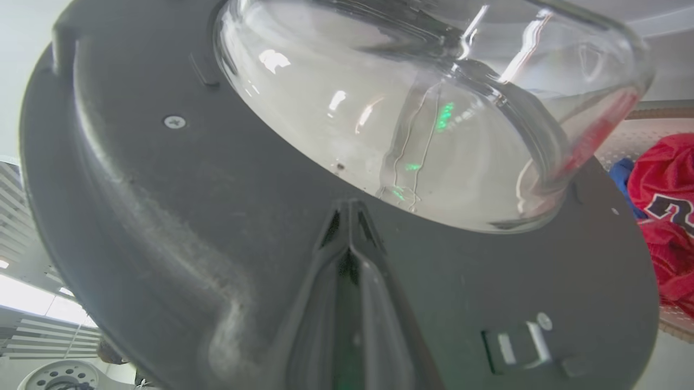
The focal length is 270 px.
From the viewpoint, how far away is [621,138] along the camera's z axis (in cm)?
40.9

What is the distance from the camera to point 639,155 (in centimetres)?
38.8
